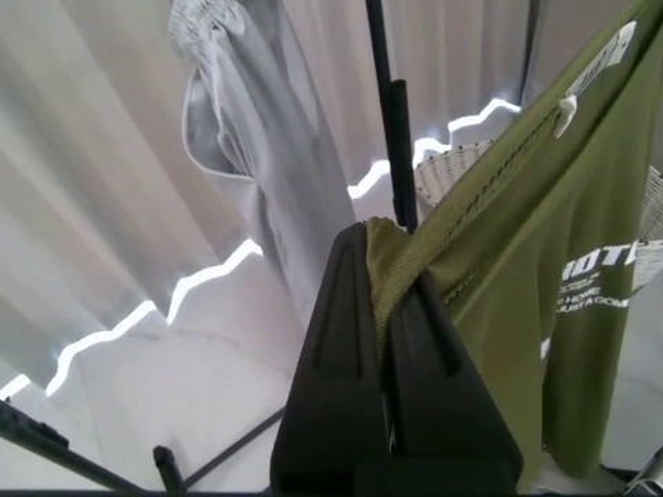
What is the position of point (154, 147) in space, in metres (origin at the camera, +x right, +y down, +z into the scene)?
(-0.468, -0.268, 1.184)

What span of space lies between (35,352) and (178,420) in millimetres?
503

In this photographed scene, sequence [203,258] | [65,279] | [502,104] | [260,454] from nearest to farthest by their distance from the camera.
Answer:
[260,454]
[65,279]
[203,258]
[502,104]

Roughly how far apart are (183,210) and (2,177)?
45.0 centimetres

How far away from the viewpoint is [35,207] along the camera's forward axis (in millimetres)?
1116

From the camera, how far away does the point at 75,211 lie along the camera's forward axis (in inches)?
46.08

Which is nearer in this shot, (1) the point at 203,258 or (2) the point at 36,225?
(2) the point at 36,225

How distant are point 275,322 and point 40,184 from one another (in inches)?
28.16

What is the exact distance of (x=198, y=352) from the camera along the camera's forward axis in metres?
1.34

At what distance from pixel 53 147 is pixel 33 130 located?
55 mm

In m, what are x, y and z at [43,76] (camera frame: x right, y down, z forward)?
(-0.624, -0.373, 0.966)

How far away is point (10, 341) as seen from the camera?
1.25m

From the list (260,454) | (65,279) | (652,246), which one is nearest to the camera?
(652,246)

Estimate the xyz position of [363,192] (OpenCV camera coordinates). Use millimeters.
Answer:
(125, -212, 1723)

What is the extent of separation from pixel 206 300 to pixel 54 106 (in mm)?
704

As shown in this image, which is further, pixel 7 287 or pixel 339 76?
pixel 339 76

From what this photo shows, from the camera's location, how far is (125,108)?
109.0 cm

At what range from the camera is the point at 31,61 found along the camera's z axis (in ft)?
3.08

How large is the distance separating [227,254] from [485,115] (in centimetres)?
122.6

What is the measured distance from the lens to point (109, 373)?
1346 millimetres

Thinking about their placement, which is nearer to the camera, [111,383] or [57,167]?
[57,167]

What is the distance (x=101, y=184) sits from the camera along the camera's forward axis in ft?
3.84

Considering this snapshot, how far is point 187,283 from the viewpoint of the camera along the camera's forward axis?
149.6cm
